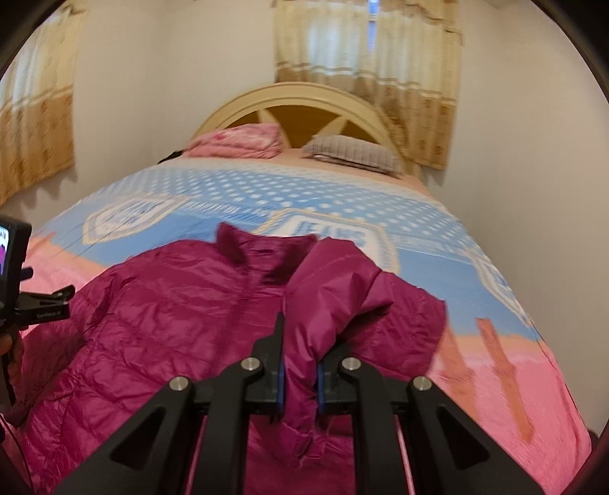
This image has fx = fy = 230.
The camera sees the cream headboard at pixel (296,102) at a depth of 1341mm.
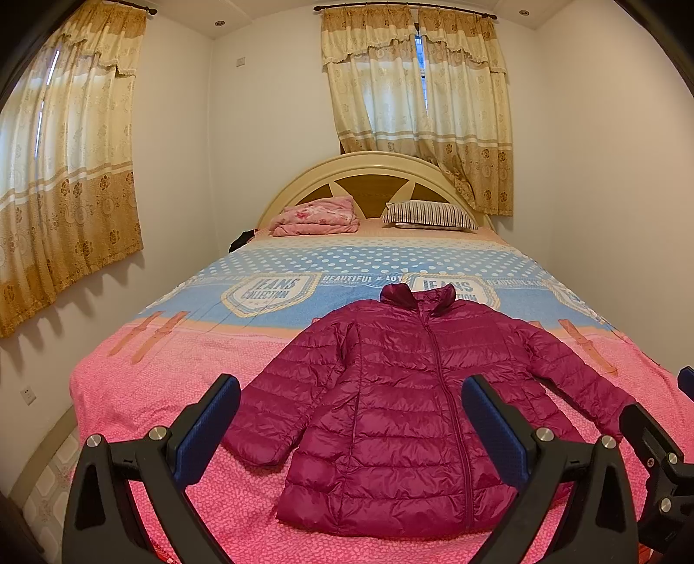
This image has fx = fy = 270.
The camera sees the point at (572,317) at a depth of 582mm.
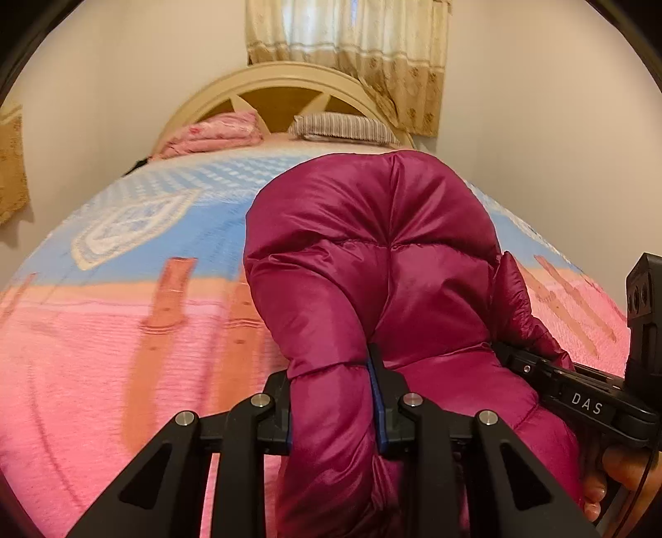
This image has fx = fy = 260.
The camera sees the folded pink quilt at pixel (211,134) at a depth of 990mm.
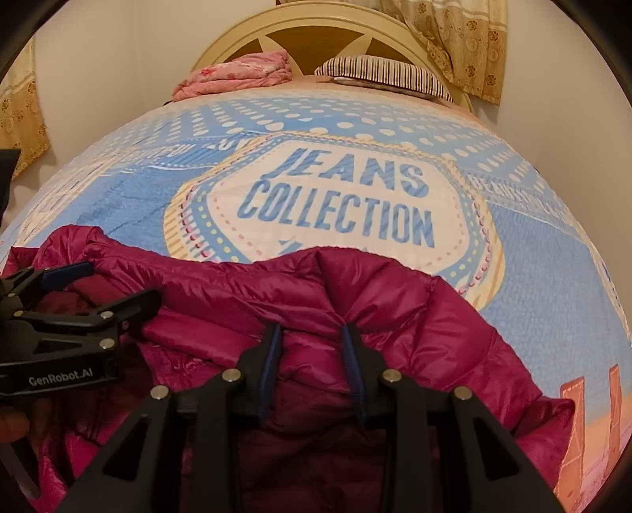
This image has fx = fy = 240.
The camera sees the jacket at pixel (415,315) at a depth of 114mm.
